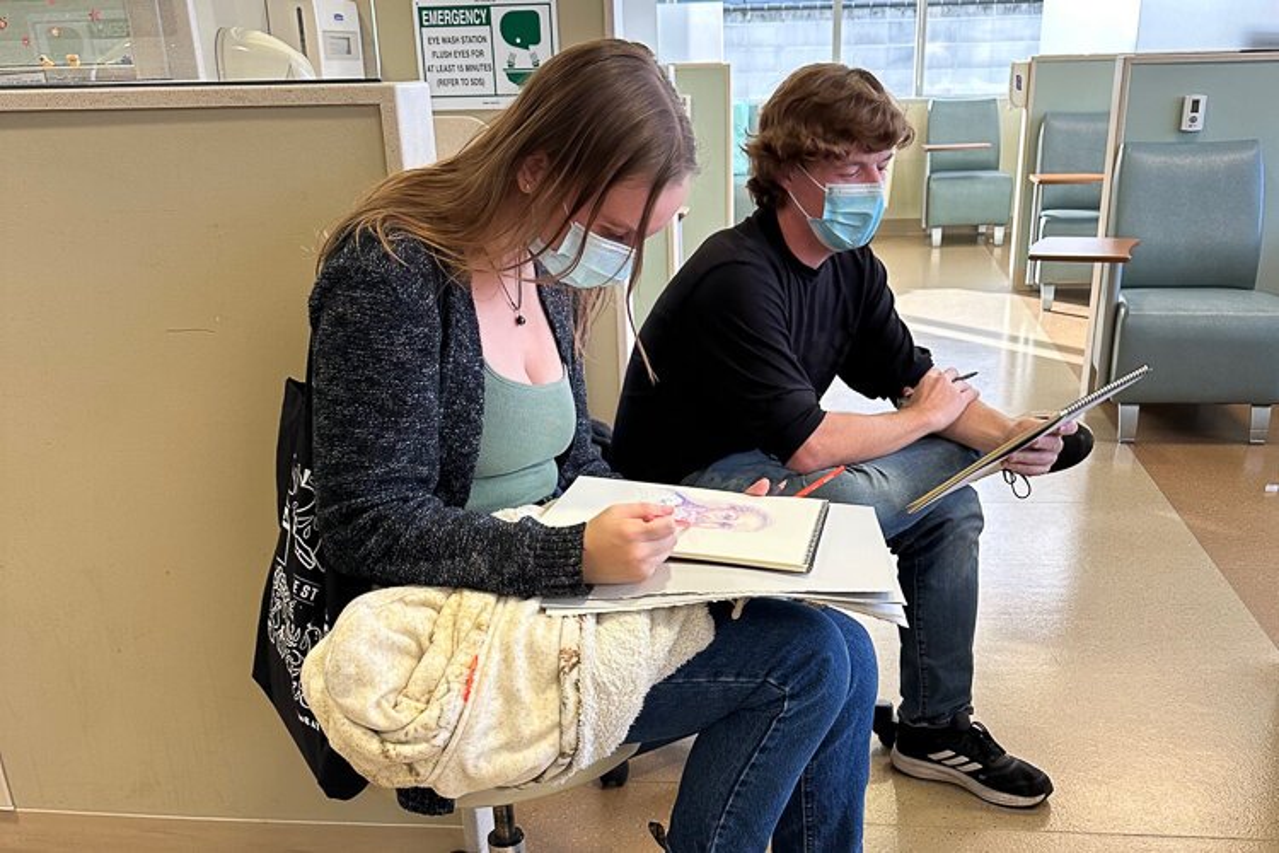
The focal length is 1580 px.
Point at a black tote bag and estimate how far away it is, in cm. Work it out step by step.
Pixel: (300, 597)
Endpoints: (290, 379), (324, 792)
Span in pixels = √((324 - 290)² + (792 - 379)²) = 414 px
Physical span ≈ 44.7 cm
Distance from the camera = focal length · physical span / span in pixels = 1580 · 44.7 / 414 = 170.6 cm
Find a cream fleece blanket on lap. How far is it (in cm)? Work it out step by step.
Pixel: (486, 686)
Endpoints: (309, 700), (708, 642)
Span in pixels = √((708 - 309)² + (700 - 642)²) = 403 px
Physical span ≈ 39.9 cm
Distance from the camera = focal length · physical span / span in pixels = 1580 · 39.9 / 403 = 156.4 cm
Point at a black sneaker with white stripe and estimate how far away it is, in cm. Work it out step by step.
Pixel: (969, 763)
Endpoints: (897, 737), (1051, 792)
Span in pixels = √((1051 - 897)² + (792 - 737)²) = 164 px
Physical span ≈ 23.4 cm
Distance from the camera = focal length · physical span / span in pixels = 1580 · 23.4 / 164 = 225.4 cm
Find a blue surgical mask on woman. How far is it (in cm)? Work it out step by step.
Pixel: (590, 261)
Endpoints: (532, 249), (631, 265)
Span in pixels = √((631 - 532)² + (265 - 249)²) = 100 px
Physical span ≈ 11.0 cm
Distance from the camera = focal length · physical span / span in pixels = 1580 · 11.0 / 100 = 173.8 cm
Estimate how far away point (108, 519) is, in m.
2.005
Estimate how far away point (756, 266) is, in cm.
212.7
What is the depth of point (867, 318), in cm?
231.8
